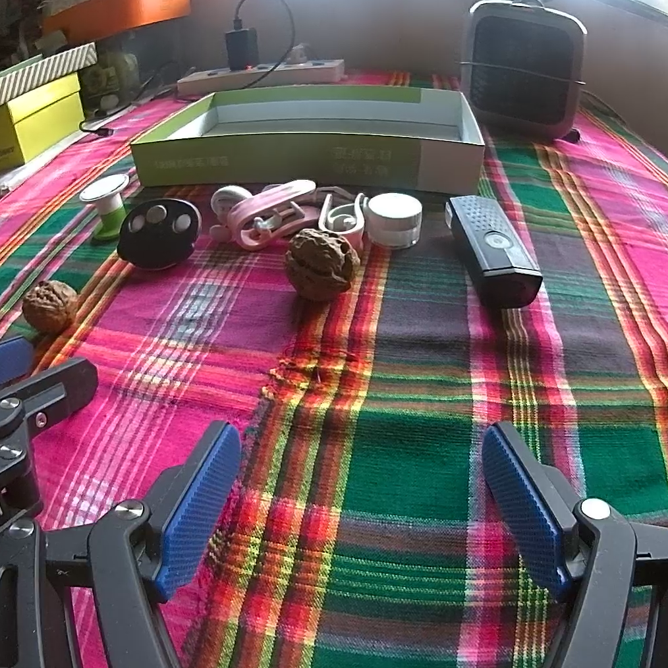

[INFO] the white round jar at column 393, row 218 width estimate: 2.7 cm.
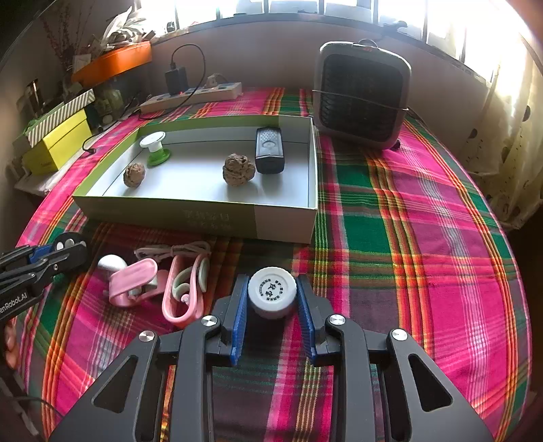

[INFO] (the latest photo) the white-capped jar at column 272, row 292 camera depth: 10.9 cm.
